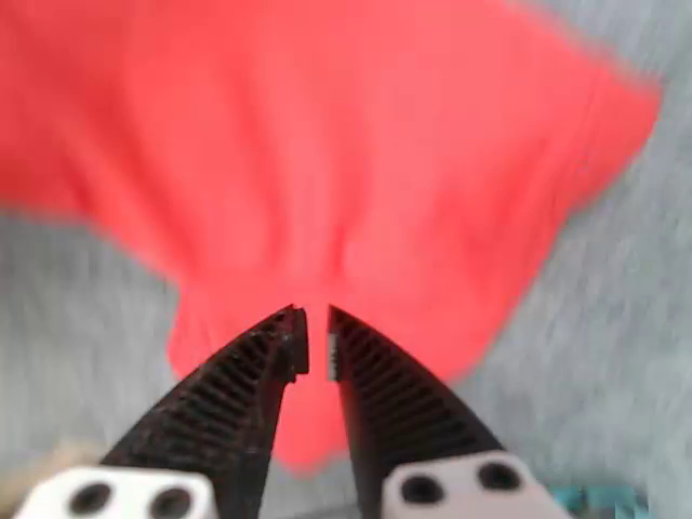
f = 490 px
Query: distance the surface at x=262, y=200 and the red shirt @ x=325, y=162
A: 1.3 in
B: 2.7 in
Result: A: 1.3 in
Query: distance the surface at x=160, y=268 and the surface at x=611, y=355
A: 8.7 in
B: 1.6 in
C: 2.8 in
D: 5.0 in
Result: A: 8.7 in
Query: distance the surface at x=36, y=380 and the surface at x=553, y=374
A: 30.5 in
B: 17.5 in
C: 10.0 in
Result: C: 10.0 in
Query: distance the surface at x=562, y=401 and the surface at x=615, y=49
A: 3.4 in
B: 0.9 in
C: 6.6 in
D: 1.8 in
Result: C: 6.6 in
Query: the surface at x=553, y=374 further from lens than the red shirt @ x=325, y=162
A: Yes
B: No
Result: A: Yes
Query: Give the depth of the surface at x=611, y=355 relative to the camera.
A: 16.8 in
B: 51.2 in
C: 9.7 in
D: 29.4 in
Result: C: 9.7 in
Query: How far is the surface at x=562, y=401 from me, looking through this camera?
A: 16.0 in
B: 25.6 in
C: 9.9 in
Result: C: 9.9 in
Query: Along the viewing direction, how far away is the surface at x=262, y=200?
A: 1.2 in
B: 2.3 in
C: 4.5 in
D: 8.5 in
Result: D: 8.5 in
